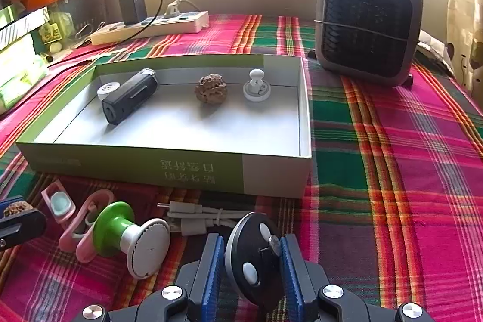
Which one is farther, camera-wise: the black disc located at (256, 281) or the small heater located at (369, 11)? Answer: the small heater
Determine the physical width of the walnut located at (211, 89). Answer: 2.9 centimetres
dist the black disc located at (256, 281) to the small heater located at (369, 11)? Answer: 26.5 centimetres
Tell me how far into the scene the walnut located at (211, 89) sits, measured from the camera. Answer: 21.9 centimetres
